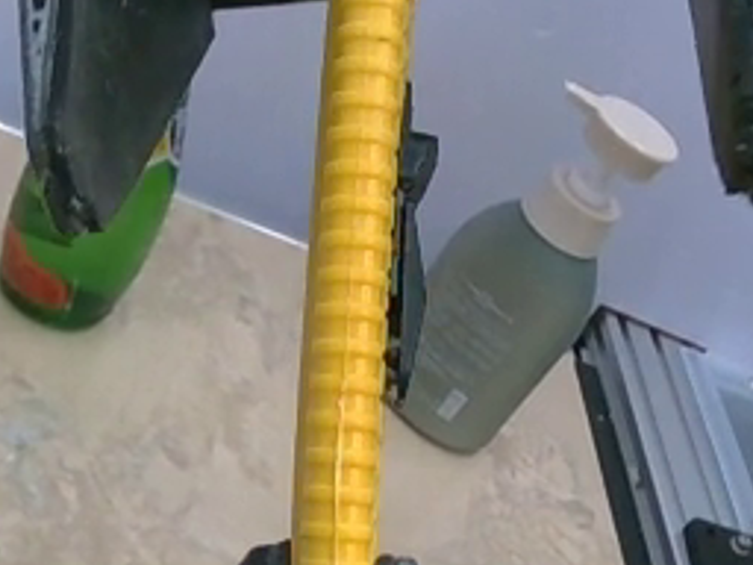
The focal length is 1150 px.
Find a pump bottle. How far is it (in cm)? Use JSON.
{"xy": [513, 283], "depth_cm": 59.2}
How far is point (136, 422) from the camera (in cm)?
55.3
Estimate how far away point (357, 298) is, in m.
0.127
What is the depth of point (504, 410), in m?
0.642
